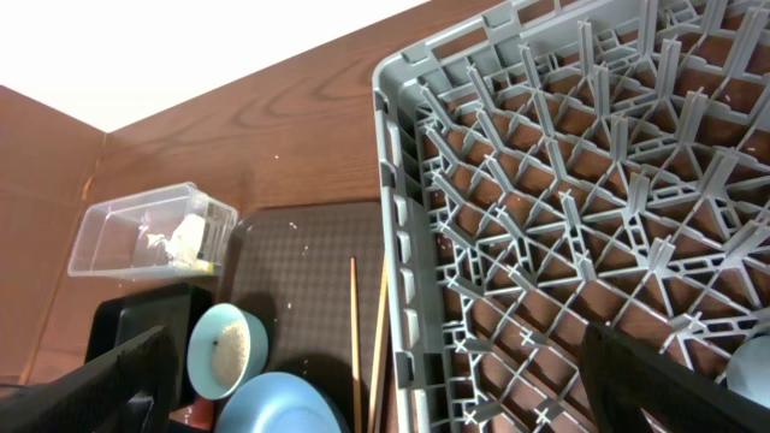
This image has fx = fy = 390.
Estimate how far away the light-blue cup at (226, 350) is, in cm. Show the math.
True size ≈ 12.9 cm
Opposite edges: (204, 397), (246, 312)
Size in the image = √((246 - 204)² + (397 - 312)²) = 95 px
Depth = focal length · true size / size in the image = 390 · 12.9 / 95 = 53.0 cm
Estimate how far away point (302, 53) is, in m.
0.703
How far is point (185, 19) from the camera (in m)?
0.659
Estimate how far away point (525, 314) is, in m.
0.379
